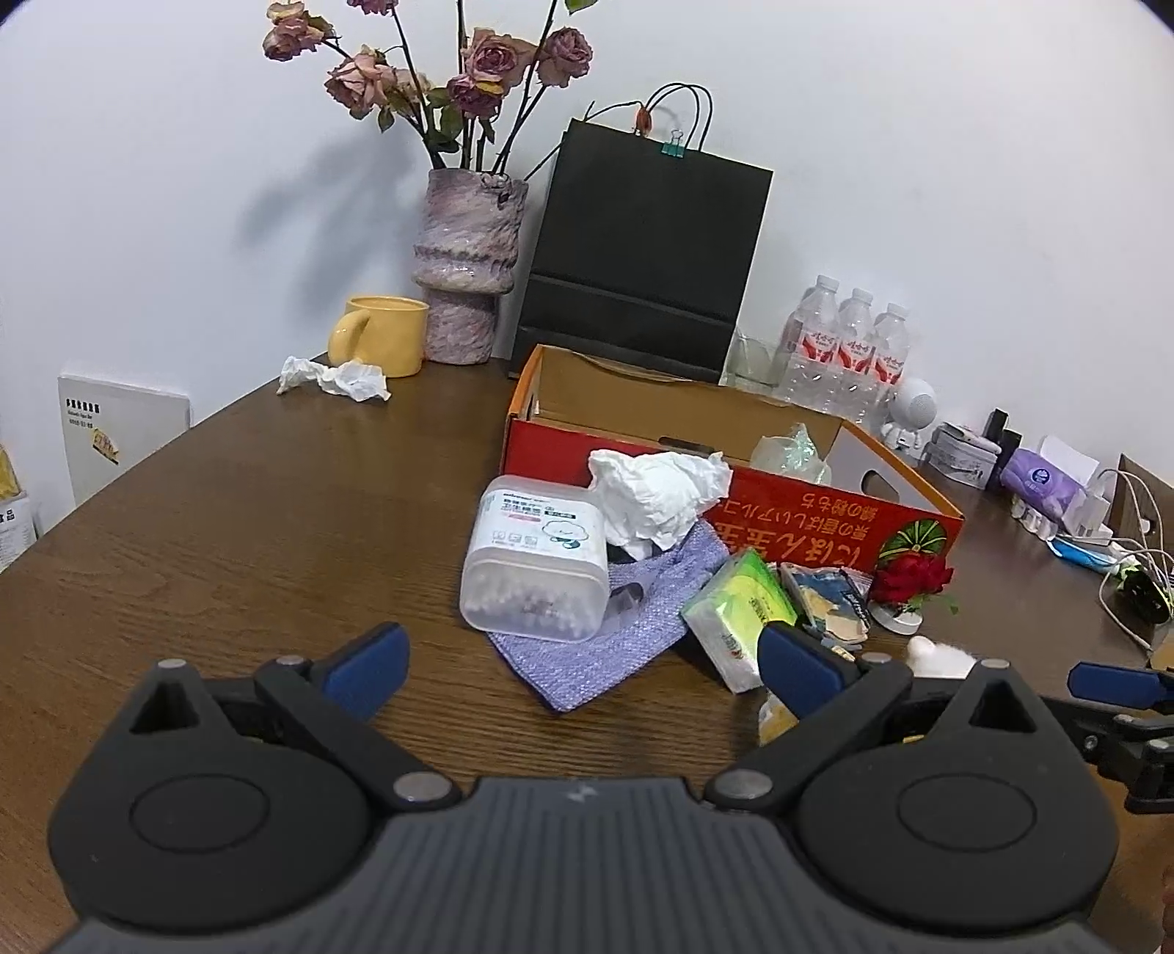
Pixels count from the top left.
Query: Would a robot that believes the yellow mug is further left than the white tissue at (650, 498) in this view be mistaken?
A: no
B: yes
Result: A
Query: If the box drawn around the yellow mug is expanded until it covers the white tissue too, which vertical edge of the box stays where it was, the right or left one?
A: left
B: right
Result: A
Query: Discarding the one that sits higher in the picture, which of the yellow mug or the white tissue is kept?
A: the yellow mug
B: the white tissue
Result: B
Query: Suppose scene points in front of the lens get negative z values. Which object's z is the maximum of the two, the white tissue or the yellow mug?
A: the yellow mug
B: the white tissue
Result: B
